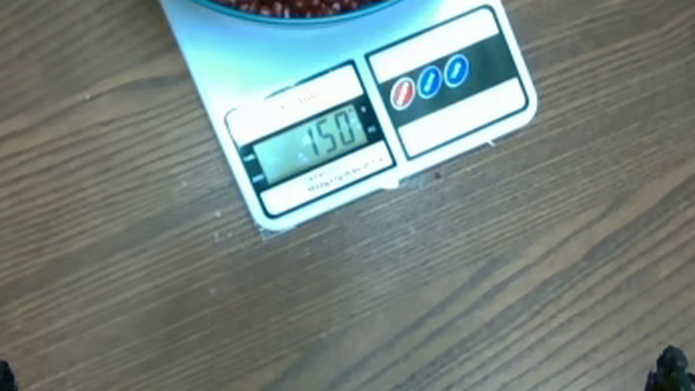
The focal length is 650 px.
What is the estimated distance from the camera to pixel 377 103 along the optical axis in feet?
1.03

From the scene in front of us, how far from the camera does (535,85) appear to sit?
1.115 feet

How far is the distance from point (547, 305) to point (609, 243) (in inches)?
1.82

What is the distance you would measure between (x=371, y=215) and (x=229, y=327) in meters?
0.09

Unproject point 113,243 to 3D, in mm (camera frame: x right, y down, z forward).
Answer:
(-117, 24, 324)

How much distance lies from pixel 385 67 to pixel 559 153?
0.342 ft

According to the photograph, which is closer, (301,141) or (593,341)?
(301,141)

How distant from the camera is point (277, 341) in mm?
329

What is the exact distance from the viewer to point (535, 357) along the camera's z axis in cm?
33.8

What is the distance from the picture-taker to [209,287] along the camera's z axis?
0.33 metres

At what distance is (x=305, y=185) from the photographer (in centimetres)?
31.5

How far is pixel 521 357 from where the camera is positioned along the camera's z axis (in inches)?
13.29

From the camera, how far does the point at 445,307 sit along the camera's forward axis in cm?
33.5

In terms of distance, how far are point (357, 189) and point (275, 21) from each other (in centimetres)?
10.6

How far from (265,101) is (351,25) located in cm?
5.5

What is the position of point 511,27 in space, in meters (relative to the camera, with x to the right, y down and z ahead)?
(0.086, -0.089, 0.339)

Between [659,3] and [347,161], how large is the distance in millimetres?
191

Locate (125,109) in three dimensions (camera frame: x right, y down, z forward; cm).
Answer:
(-11.2, -4.4, 32.5)

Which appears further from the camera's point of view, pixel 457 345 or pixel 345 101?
pixel 457 345

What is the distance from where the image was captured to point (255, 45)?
308mm

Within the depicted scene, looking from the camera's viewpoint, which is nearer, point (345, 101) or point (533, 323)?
point (345, 101)
